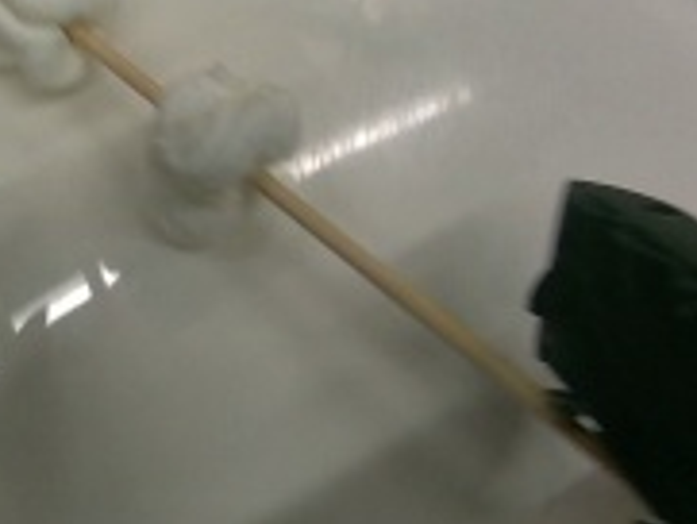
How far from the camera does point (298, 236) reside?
0.394 feet

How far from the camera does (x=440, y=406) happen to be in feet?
0.38

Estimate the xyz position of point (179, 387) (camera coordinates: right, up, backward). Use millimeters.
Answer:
(-23, -17, -110)

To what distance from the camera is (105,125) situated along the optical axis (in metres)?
0.12

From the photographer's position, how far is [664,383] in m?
0.08

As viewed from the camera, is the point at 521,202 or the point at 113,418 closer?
the point at 113,418

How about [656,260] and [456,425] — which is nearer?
[656,260]

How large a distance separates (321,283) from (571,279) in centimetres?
3.7

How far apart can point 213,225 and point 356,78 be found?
0.112 feet

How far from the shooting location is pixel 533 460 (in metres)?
0.11

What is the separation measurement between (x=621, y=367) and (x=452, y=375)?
0.111 feet

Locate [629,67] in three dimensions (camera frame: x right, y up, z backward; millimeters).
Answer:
(42, 30, -138)

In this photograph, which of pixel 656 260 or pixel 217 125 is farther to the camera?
pixel 217 125

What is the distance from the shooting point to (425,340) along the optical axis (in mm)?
117

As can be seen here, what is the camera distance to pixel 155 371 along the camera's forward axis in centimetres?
11.0

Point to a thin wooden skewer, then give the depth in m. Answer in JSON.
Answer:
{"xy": [367, 263], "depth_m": 0.112}

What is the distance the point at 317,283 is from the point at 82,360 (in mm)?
34

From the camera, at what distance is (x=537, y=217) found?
0.414 feet
